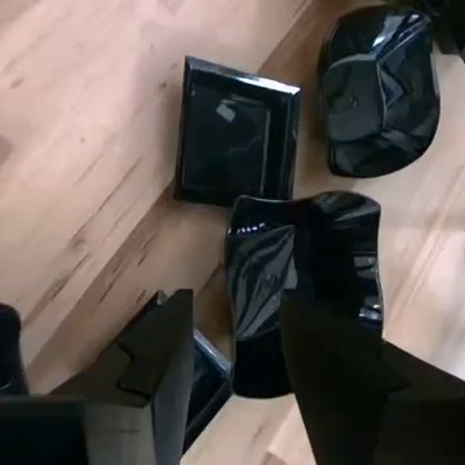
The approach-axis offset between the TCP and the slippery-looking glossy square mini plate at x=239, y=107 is 110 mm.
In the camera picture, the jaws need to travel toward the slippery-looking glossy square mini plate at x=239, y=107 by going up.
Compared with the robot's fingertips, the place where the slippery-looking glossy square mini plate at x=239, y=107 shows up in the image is higher.
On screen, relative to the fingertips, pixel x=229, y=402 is lower.
